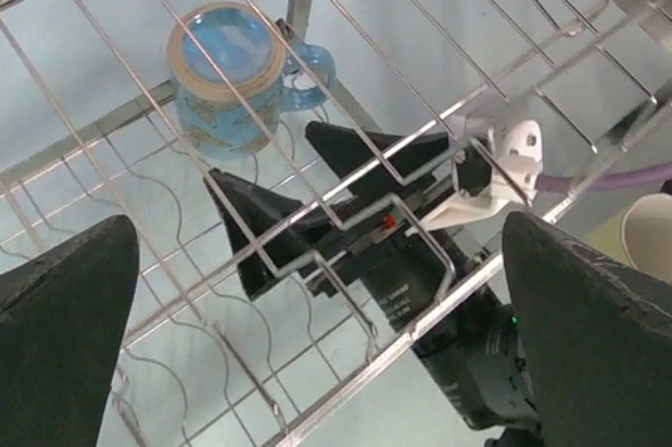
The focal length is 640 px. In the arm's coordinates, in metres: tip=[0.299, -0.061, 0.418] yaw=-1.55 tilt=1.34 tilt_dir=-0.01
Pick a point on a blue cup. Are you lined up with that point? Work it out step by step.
Blue cup: pixel (251, 64)
Spot straight below the gripper: (262, 388)
Gap right in the picture: about -0.019 m
Gap up in the picture: about 0.206 m
Picture right, in the arm's axes = (cos(yaw), sin(yaw)) = (cos(-1.55), sin(-1.55)) = (0.021, -1.000)
Picture up, in the arm's axes = (-sin(yaw), cos(yaw)) = (1.000, 0.021)
Move = gap right * picture right + gap up * picture up = -0.019 * (0.021, -1.000) + 0.206 * (1.000, 0.021) = (0.206, 0.023) m
Goal = tip + move = (0.299, -0.061) + (0.206, 0.023) = (0.505, -0.038) m
Length of the move = sqrt(0.206^2 + 0.023^2) = 0.207 m
Lined up (within 0.02 m)? 0.207 >= 0.02, so no
